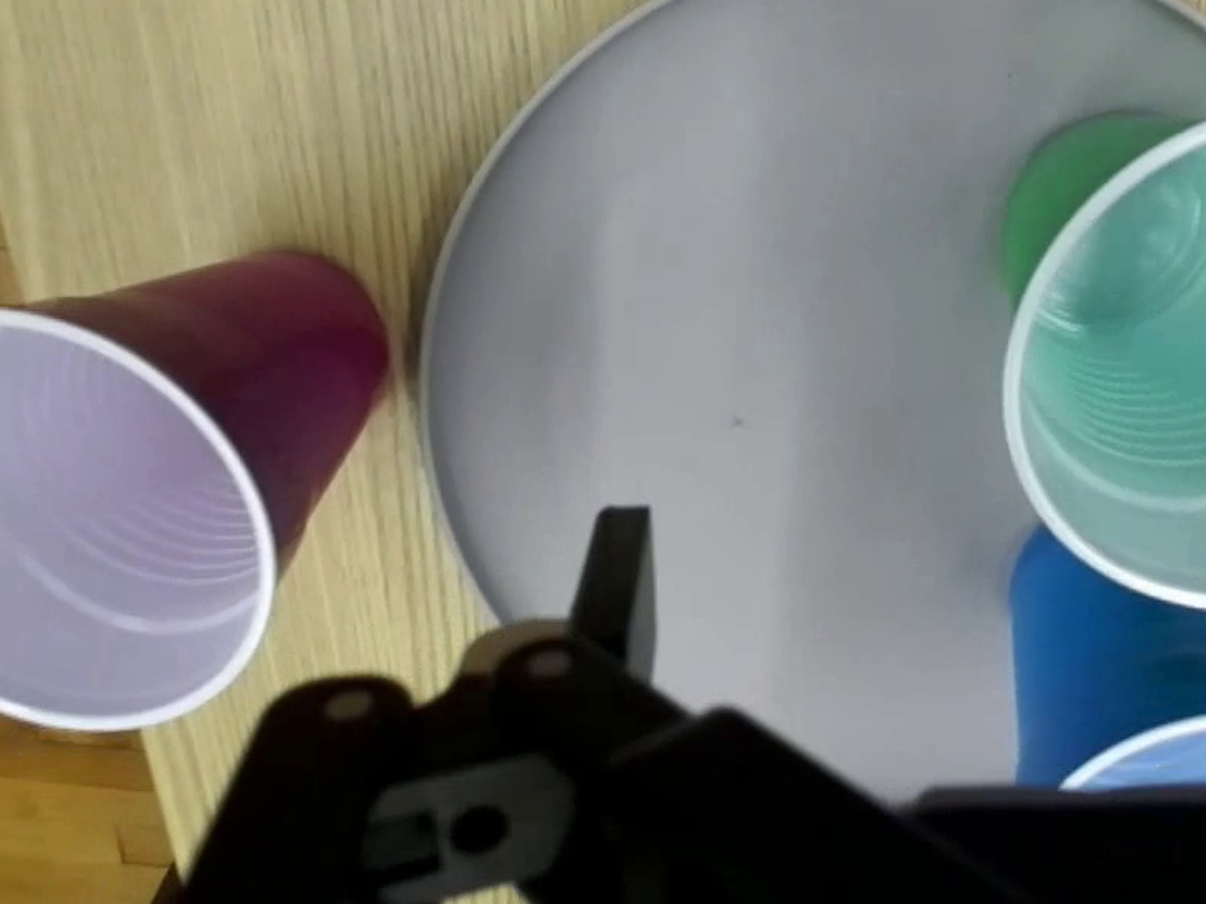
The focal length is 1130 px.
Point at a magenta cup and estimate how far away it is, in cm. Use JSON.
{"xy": [71, 455], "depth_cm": 27.4}
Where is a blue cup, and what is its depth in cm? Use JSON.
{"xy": [1164, 703], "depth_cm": 25.7}
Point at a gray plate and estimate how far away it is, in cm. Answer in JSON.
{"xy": [717, 319], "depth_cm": 32.4}
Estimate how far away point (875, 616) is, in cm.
35.7
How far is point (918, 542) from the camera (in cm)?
34.7
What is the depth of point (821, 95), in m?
0.30
